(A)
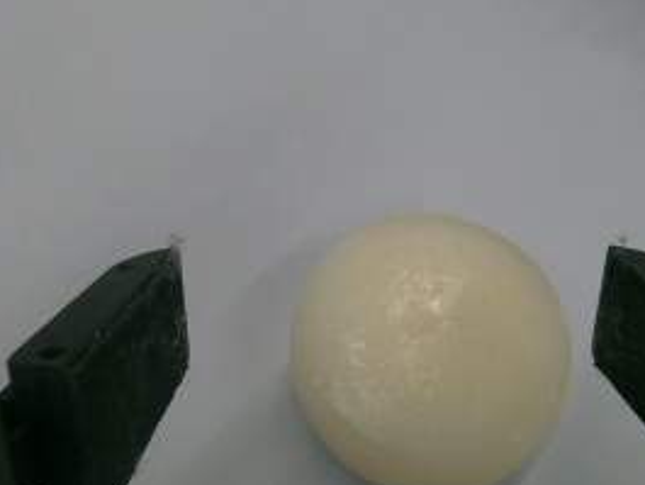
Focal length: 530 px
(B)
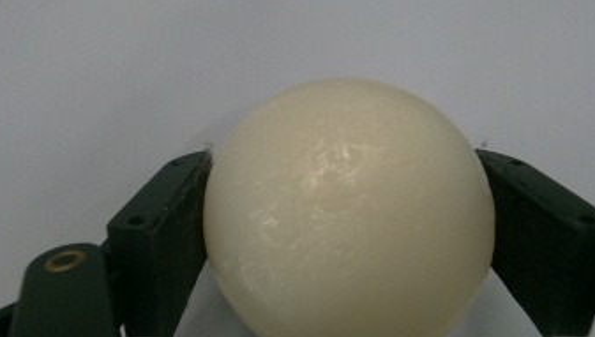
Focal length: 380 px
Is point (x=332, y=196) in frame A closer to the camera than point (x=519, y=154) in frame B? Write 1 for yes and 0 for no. 0
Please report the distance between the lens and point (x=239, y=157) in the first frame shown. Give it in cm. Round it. 19
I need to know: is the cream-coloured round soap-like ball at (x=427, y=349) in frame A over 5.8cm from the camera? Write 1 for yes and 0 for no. 1
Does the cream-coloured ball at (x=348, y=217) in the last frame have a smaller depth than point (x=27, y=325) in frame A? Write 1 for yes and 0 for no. 1
